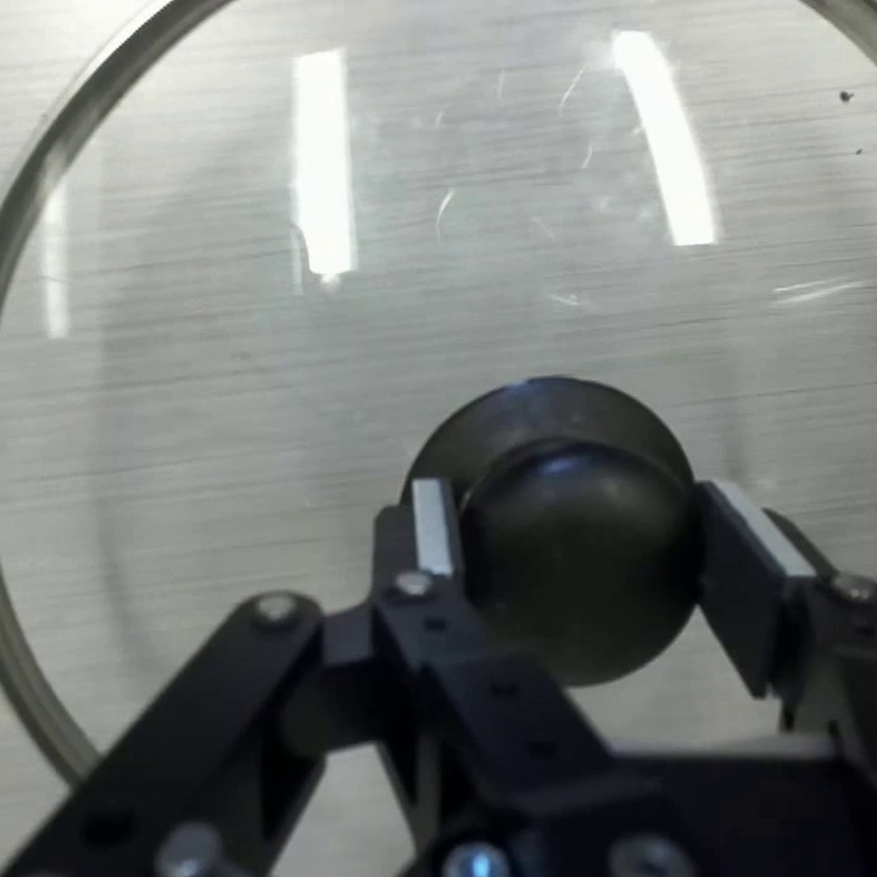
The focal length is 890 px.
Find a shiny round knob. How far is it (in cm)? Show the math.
Pixel: (582, 598)
Endpoints: (507, 385), (643, 665)
Size in the image = √((643 - 507)² + (665 - 385)²) = 311 px
Real size ≈ 5.7 cm
Depth = focal length × real size / size in the image = 890 × 5.7 / 311 = 16.3 cm
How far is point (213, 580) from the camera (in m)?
0.274
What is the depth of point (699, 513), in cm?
16.3
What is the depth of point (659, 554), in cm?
15.4
